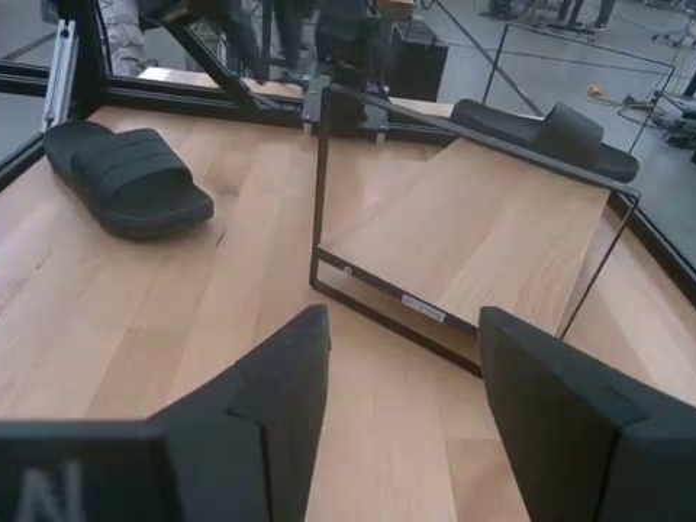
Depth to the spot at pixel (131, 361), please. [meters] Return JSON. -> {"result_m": 0.337}
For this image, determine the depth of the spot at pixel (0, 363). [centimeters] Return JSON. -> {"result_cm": 32.3}
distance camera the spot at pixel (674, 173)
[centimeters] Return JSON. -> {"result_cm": 300.1}
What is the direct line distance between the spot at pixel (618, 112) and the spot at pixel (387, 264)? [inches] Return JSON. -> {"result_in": 158.1}
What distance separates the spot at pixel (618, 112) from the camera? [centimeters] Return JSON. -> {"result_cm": 362.2}
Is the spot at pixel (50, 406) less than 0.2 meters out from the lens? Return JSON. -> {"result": false}
